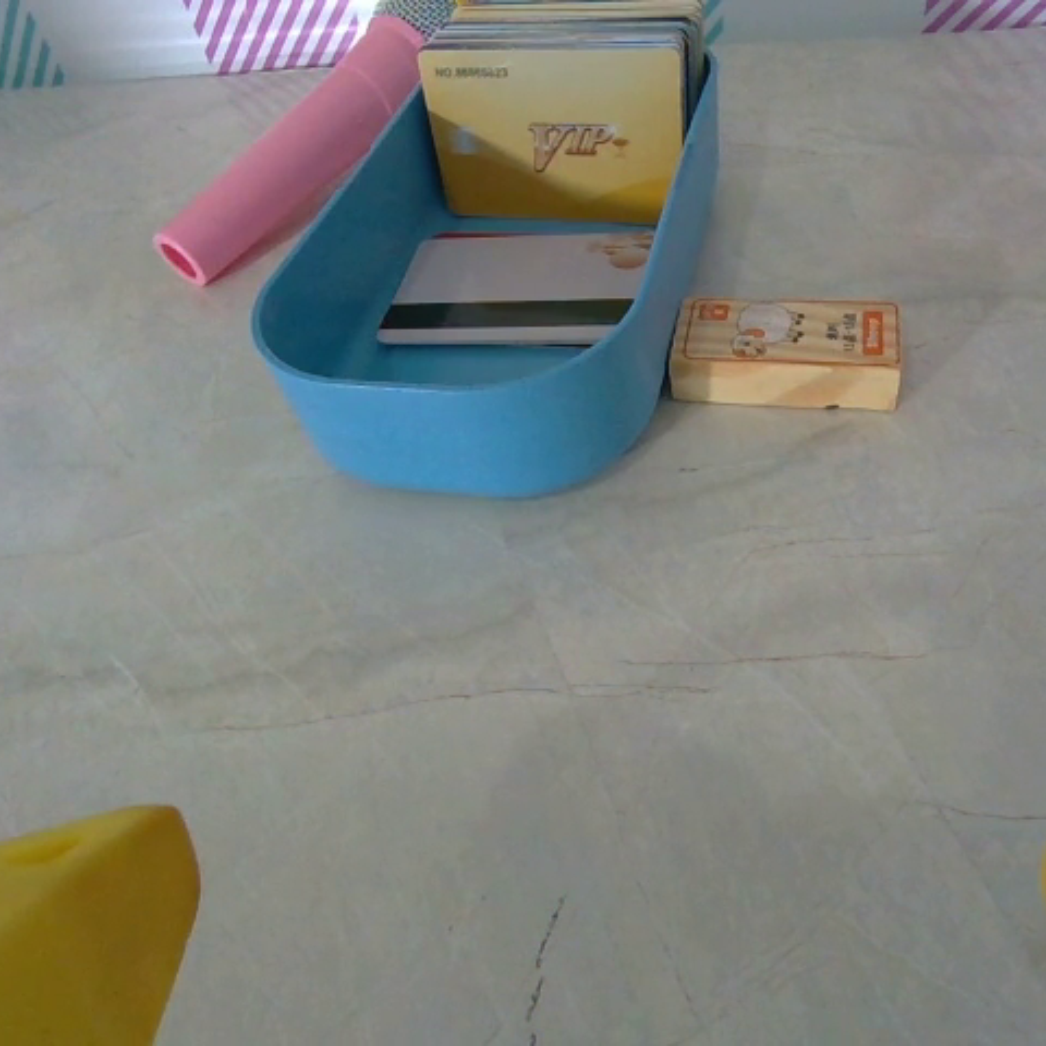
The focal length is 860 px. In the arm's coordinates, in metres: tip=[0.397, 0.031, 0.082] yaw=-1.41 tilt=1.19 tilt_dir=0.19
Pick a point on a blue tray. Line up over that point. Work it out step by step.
Blue tray: pixel (463, 445)
Where the gripper would land: (645, 1007)
Error right in the image ≈ -0.039 m
Error up in the image ≈ 0.112 m
Image right, in the arm's axes = (cos(yaw), sin(yaw)) = (cos(-1.41), sin(-1.41)) = (0.160, -0.987)
Image up, in the arm's axes = (-sin(yaw), cos(yaw)) = (0.987, 0.160)
Move = error right × image right + error up × image up = -0.039 × (0.160, -0.987) + 0.112 × (0.987, 0.160) = (0.104, 0.056) m
New position = tip + move = (0.397, 0.031) + (0.104, 0.056) = (0.501, 0.087) m
Distance to move = √(0.104² + 0.056²) = 0.118 m
Lined up already (within 0.02 m)? 0.118 ≥ 0.02, so no
